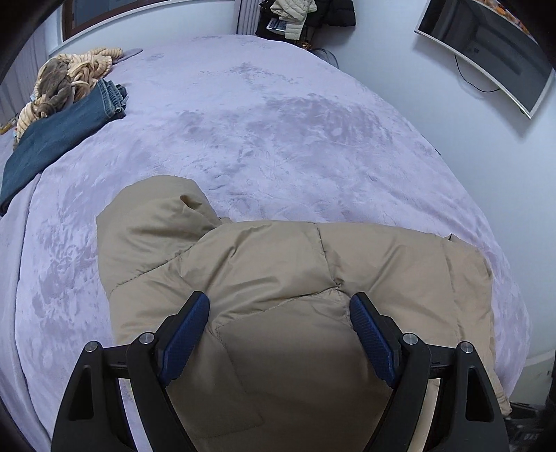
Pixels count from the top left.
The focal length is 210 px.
Out of the lilac bed cover at 278,121 and the beige puffer jacket at 285,278, the one further from the camera is the lilac bed cover.
Comparing the point at 293,265 and the point at 265,88, the more distant object is the point at 265,88.
The distance separating the beige puffer jacket at 285,278 and the point at 265,88 is roughly 48.1 cm.
The distance from the camera to the point at 454,143 is 76.0 cm.
In terms of distance to the camera, between the point at 376,399 and the point at 181,144 the larger belongs to the point at 181,144.
The vector from the lilac bed cover at 278,121 to the point at 293,265 has a length of 29.4 cm.
